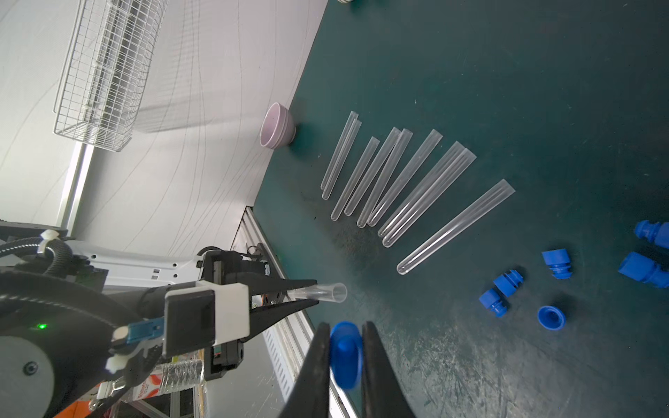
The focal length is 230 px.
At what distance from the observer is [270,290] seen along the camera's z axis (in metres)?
0.221

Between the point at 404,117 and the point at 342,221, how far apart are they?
185 mm

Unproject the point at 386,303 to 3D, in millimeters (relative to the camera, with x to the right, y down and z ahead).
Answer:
(58, 121, 306)

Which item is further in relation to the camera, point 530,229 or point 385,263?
point 385,263

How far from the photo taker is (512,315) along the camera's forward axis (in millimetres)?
209

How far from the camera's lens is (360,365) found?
81 millimetres

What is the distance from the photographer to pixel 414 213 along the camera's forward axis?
1.004 feet

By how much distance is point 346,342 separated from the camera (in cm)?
8.2

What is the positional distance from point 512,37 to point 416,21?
0.179 m

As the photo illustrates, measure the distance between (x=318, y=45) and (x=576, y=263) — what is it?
72.1 cm

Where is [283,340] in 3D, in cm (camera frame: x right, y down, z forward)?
(-11.3, 24.5, 45.2)

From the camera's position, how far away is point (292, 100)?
723mm

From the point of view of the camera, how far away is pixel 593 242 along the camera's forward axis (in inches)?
7.19

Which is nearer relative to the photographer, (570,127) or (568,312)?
(568,312)

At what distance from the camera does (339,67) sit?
1.811ft

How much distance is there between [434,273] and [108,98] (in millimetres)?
735

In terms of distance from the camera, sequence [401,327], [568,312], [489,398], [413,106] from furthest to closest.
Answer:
[413,106], [401,327], [489,398], [568,312]

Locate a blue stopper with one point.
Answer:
[345, 356]
